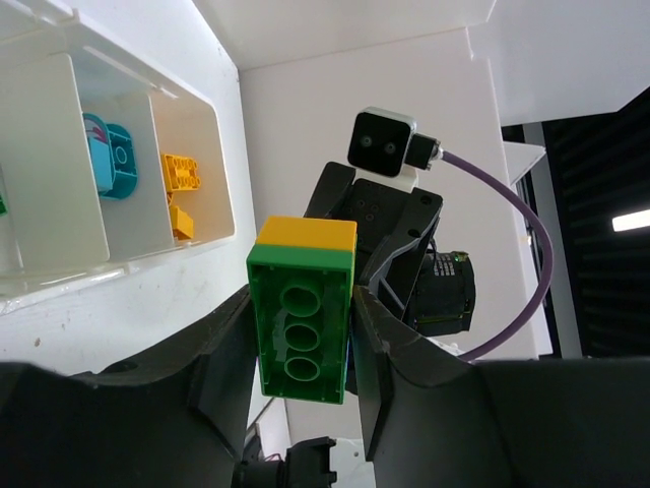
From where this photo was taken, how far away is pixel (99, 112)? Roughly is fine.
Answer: 0.32 m
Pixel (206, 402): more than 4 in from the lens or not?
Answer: no
